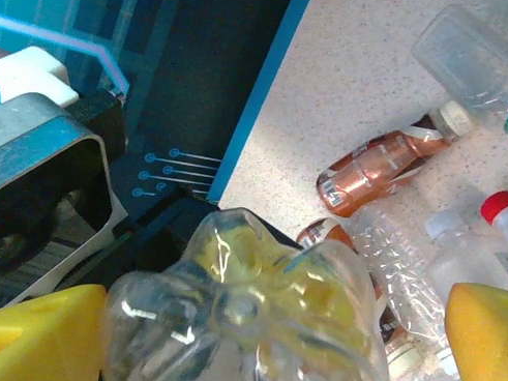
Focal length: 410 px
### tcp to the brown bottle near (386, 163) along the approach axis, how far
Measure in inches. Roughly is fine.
11 inches.

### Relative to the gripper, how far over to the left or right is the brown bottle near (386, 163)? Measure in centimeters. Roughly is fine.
11 centimeters to the right.

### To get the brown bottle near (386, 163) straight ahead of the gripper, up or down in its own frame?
Down.

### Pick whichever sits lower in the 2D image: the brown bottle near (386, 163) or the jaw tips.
The jaw tips.

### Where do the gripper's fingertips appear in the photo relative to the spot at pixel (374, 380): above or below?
Above.

